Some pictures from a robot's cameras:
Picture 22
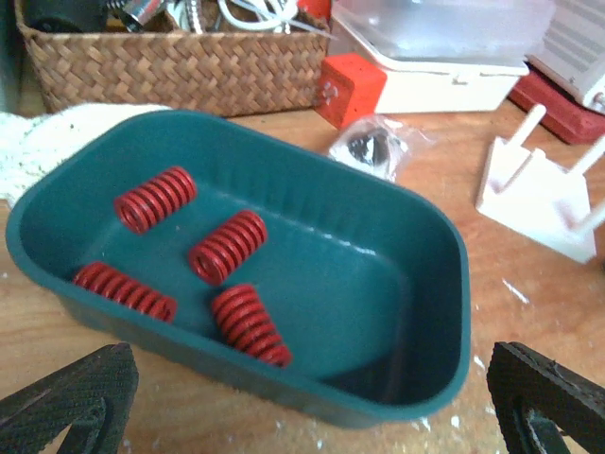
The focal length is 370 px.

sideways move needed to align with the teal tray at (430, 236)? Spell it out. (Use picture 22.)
Right: eight centimetres
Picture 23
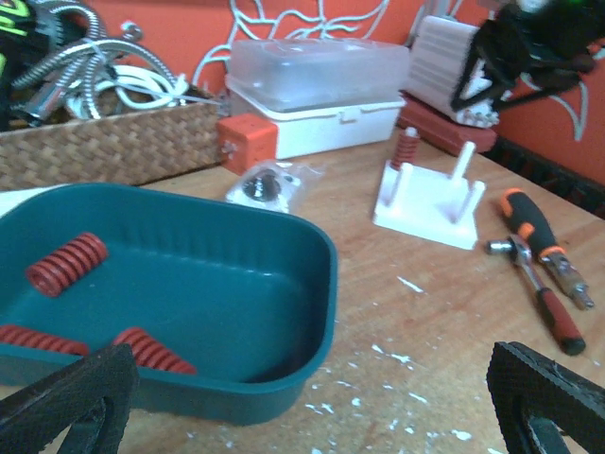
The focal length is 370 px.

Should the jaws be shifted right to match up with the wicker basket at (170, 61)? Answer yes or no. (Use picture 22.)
No
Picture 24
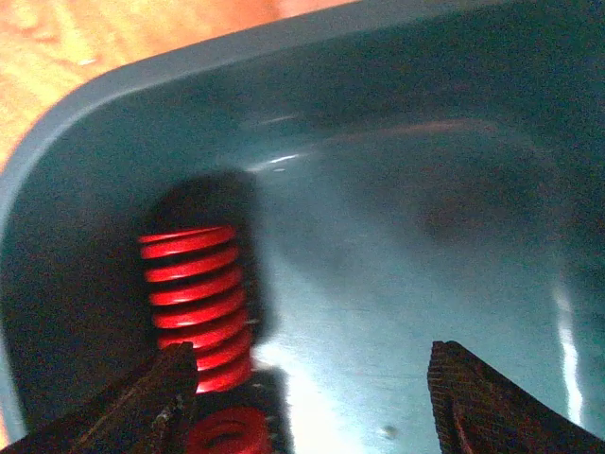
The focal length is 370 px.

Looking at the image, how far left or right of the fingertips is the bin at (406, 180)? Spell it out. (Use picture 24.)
Right: three centimetres
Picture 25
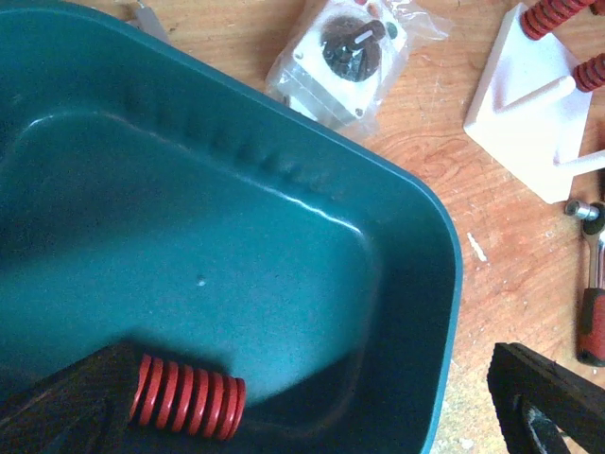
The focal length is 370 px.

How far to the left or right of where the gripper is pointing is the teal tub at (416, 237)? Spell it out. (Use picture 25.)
Right: six centimetres
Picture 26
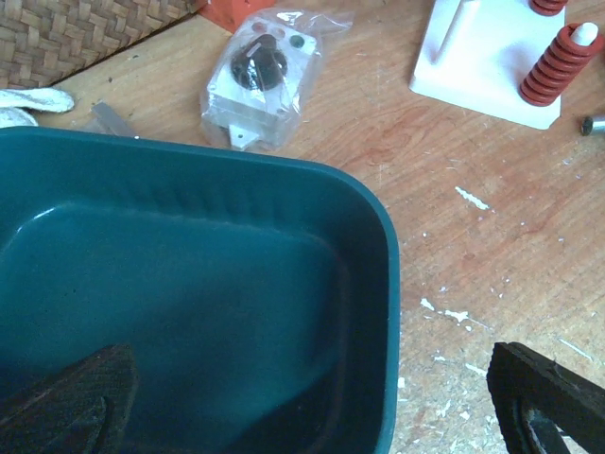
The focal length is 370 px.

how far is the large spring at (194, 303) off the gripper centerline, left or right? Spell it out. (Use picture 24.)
Left: four centimetres
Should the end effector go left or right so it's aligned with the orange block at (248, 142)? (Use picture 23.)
Left
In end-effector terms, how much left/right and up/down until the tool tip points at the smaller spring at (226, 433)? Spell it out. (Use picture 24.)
Left: three centimetres / down: five centimetres
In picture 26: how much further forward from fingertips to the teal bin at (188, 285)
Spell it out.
Twelve centimetres
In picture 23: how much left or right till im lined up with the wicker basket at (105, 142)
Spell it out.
Left: twenty-one centimetres
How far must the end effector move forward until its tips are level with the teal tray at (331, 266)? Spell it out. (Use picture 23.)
Sixteen centimetres
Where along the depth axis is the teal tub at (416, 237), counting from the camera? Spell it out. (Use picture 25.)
Twenty-one centimetres
